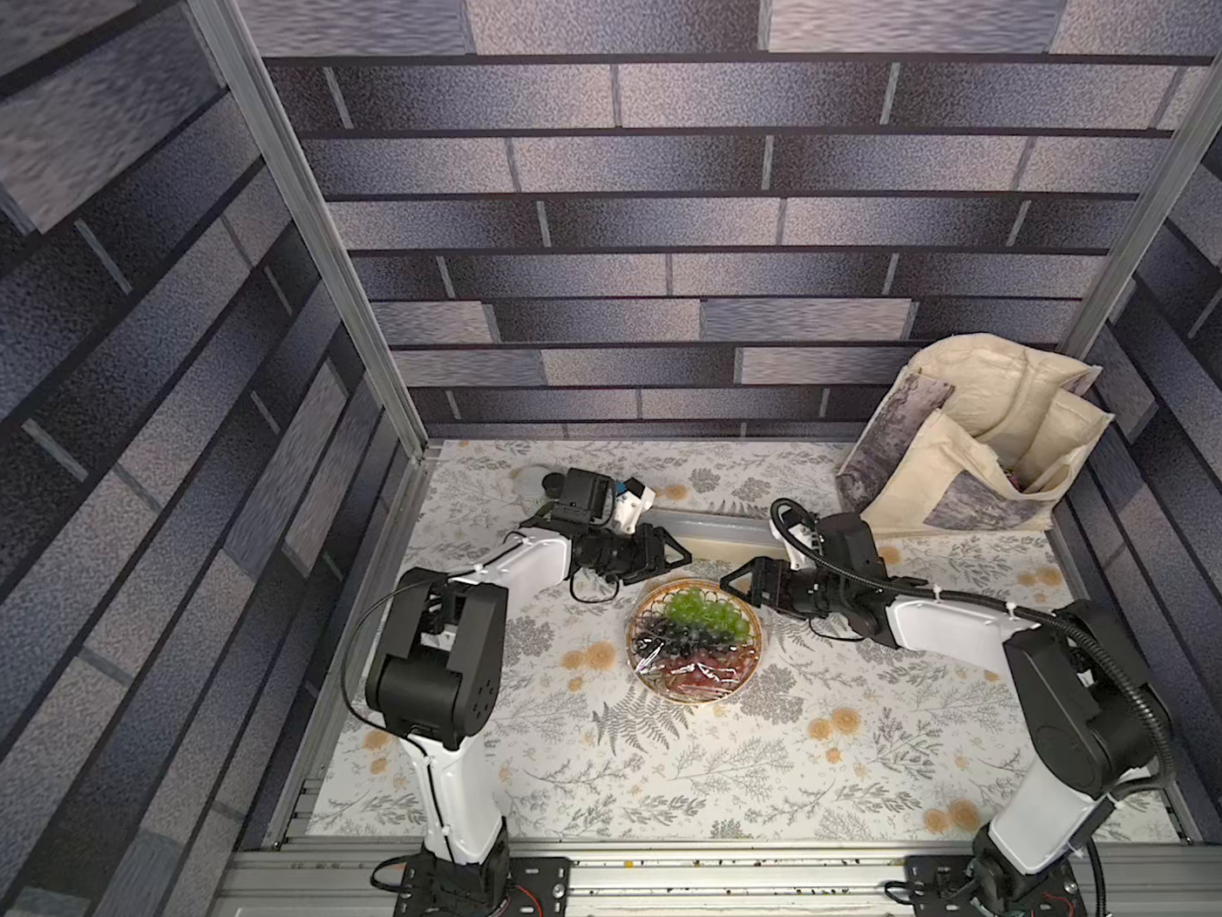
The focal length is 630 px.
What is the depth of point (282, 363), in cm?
86.8
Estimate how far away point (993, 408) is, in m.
1.042
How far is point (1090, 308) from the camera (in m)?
1.018
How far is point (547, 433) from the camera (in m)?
1.268
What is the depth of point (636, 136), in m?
0.856
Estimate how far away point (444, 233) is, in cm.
94.7
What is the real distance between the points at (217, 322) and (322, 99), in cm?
32.3
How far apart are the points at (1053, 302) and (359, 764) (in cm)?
127.0
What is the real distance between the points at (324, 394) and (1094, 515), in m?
1.257
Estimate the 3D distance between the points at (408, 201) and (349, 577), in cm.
59.6
